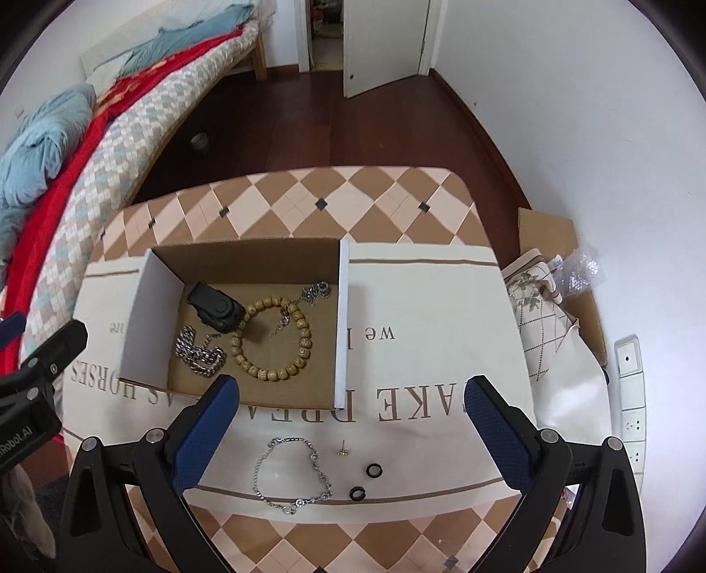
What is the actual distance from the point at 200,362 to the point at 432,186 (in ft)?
1.092

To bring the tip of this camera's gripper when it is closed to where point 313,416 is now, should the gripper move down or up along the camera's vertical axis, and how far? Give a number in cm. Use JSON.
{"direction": "down", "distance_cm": 6.1}

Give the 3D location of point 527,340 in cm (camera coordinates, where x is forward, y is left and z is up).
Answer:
(49.9, -38.2, -8.8)

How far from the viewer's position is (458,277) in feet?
0.871

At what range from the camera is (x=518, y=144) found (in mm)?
796

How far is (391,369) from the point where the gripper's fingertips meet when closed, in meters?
0.107

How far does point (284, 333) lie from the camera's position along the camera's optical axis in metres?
0.238

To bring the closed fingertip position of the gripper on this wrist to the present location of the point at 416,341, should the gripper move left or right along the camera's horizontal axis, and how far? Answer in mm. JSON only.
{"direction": "right", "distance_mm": 57}

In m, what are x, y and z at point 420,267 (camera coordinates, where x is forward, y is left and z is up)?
(0.269, -0.070, 0.033)

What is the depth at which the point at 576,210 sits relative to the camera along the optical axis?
578 mm

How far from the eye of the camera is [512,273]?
0.580 metres

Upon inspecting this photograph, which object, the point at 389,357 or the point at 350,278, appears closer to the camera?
the point at 389,357

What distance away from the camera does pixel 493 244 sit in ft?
2.761

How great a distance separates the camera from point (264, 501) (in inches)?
6.98

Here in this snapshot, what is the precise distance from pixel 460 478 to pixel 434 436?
0.166ft

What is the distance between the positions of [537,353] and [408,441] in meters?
0.447

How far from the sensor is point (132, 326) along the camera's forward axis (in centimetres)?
16.8

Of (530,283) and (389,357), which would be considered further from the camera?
(530,283)

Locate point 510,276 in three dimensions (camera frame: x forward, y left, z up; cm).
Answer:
(57.9, -38.5, 5.7)

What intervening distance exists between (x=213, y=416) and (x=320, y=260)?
16.0cm

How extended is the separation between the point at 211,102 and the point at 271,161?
1.002 m

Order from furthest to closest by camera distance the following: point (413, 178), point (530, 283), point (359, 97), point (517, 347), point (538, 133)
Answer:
point (359, 97), point (538, 133), point (530, 283), point (413, 178), point (517, 347)

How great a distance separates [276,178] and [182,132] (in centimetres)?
145.3

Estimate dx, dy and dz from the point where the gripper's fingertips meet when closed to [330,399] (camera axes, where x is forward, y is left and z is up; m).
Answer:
(0.088, 0.019, -0.047)

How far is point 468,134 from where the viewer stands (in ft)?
3.653

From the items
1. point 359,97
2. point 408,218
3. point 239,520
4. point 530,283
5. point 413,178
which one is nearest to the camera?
point 239,520

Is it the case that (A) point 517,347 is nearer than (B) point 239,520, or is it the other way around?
(B) point 239,520
